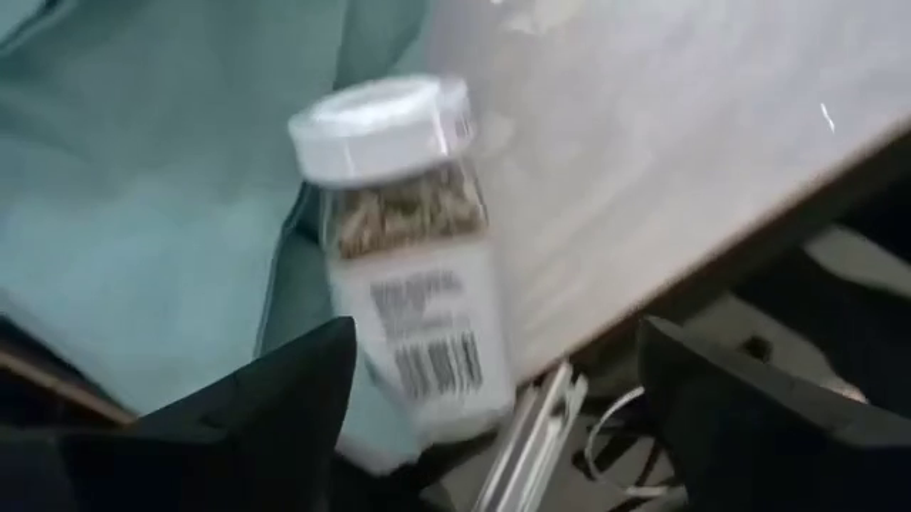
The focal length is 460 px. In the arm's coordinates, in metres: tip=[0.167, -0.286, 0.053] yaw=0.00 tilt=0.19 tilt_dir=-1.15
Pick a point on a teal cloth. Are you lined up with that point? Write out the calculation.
Teal cloth: at (158, 201)
Spot straight below the gripper: (472, 221)
Error right in the image ≈ -0.107 m
Error up in the image ≈ 0.012 m
Image right, in the arm's axes = (cos(yaw), sin(yaw)) = (cos(0.00), sin(0.00)) = (1.000, 0.000)
Image up, in the arm's axes = (-sin(yaw), cos(yaw)) = (0.000, 1.000)
Move = error right · image right + error up · image up = -0.107 · (1.000, 0.000) + 0.012 · (0.000, 1.000) = (-0.107, 0.012) m
New position = tip + move = (0.167, -0.286) + (-0.107, 0.012) = (0.060, -0.274) m
Distance to move = √((-0.107)² + 0.012²) = 0.108 m
Lined up (within 0.02 m)? 0.108 ≥ 0.02, so no
